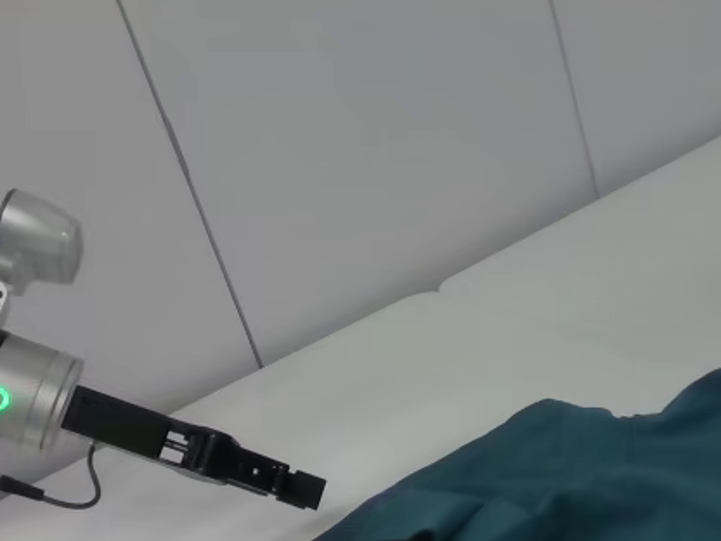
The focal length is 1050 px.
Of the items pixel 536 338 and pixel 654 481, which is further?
pixel 536 338

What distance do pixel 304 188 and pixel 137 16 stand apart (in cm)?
20.4

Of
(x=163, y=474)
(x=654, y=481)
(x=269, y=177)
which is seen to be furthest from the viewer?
(x=269, y=177)

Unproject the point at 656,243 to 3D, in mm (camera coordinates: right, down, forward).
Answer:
(251, -22, 909)

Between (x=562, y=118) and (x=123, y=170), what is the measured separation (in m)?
0.44

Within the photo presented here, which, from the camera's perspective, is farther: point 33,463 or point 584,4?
point 584,4

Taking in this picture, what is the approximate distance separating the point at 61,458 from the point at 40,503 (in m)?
0.07

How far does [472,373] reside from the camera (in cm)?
78.4

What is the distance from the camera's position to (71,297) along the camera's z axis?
87.5 centimetres

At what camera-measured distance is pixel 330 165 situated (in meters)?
0.95

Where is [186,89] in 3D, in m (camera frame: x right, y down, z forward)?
(-0.146, -0.151, 0.884)

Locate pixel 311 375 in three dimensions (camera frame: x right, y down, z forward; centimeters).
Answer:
(-4.2, 8.9, 88.4)

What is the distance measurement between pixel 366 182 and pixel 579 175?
23.9cm

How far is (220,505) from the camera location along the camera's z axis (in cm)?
71.6

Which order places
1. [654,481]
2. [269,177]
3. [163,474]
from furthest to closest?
1. [269,177]
2. [163,474]
3. [654,481]

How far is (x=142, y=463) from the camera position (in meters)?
0.83

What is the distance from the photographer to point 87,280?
0.88m

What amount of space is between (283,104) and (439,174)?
17.1cm

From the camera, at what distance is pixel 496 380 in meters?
0.76

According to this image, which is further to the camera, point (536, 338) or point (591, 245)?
point (591, 245)

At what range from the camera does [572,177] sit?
42.19 inches

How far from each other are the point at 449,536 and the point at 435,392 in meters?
0.22

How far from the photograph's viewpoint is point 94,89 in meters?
0.85
